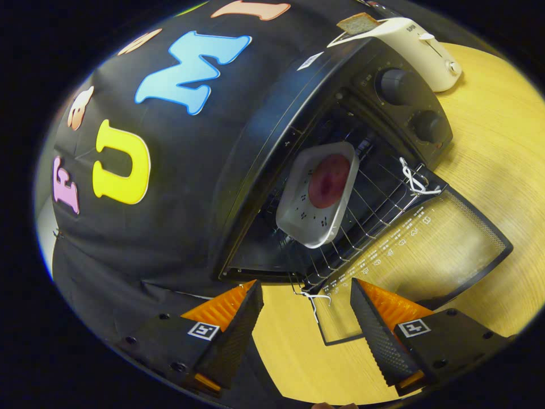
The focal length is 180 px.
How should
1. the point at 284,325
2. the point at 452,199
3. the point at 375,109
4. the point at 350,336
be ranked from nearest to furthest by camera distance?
the point at 375,109, the point at 452,199, the point at 350,336, the point at 284,325

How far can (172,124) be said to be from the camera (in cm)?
44.4

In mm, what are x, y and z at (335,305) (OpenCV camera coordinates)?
(89, 180, 229)

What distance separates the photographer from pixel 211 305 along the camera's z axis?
0.332 feet

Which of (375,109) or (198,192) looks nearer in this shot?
(375,109)

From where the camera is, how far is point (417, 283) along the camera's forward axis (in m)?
0.140

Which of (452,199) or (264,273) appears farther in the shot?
(264,273)

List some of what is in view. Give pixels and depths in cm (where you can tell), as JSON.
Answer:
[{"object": "door", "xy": [446, 246], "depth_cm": 12.6}, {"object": "wire rack", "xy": [372, 209]}]

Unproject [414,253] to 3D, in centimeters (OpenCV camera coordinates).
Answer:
(16.4, 6.7, 16.1)

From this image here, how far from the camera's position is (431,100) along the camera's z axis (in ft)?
0.287

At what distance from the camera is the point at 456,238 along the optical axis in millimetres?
117

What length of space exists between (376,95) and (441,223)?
175 millimetres

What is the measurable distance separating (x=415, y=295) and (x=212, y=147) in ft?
1.993

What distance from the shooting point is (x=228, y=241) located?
16.1 cm

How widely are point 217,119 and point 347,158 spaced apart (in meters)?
0.434

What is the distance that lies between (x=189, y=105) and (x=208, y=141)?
152mm

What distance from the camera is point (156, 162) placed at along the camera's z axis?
0.493 meters

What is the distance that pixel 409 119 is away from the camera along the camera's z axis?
4.18 inches
